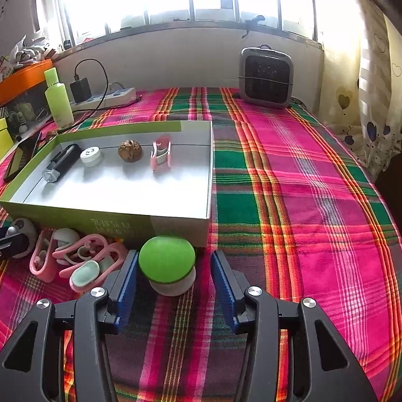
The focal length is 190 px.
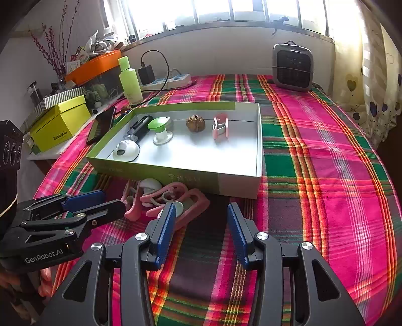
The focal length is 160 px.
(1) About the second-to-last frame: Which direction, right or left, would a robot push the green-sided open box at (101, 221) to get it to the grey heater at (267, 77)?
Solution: right
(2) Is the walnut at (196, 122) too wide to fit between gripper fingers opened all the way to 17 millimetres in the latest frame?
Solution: yep
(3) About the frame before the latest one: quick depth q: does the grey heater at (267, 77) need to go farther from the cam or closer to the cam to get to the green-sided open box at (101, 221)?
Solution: closer
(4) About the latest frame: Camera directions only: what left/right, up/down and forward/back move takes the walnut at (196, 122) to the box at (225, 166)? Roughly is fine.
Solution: 36 millimetres right; 66 millimetres down; 42 millimetres back
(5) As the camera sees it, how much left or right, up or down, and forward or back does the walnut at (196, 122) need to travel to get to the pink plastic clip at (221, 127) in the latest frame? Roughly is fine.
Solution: 37 millimetres right; 8 millimetres down; 4 millimetres back
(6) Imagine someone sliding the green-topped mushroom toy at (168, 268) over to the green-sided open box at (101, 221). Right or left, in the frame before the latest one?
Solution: left
